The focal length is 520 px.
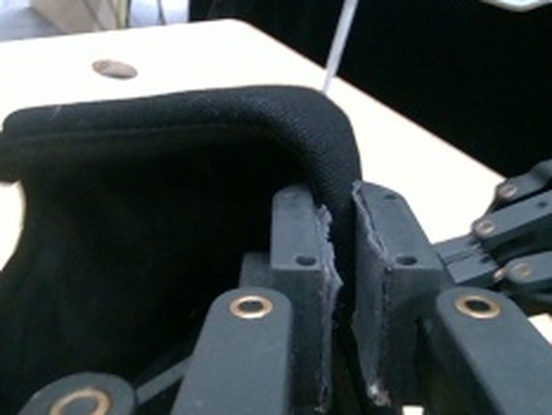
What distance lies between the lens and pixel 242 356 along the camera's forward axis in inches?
2.45

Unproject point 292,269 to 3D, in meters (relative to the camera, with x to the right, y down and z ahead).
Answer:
(0.003, 0.009, 0.079)

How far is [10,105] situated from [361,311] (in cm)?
43.2

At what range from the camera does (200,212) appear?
16.3cm

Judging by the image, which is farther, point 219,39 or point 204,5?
point 204,5

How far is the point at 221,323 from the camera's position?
6.8 cm

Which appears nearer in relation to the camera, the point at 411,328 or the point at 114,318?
the point at 411,328

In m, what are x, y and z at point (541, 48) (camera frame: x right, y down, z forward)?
(0.487, -0.292, 0.928)

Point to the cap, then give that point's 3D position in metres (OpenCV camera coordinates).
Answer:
(124, 243), at (-0.051, 0.012, 0.173)

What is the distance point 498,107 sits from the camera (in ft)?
3.299

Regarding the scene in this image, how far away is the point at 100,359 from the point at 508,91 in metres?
0.991

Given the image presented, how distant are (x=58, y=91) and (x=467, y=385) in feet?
1.581

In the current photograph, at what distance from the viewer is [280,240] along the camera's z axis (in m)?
0.088

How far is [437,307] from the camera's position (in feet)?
0.233

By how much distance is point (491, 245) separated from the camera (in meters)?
0.189

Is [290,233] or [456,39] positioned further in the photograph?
[456,39]

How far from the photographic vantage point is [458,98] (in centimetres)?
104.8
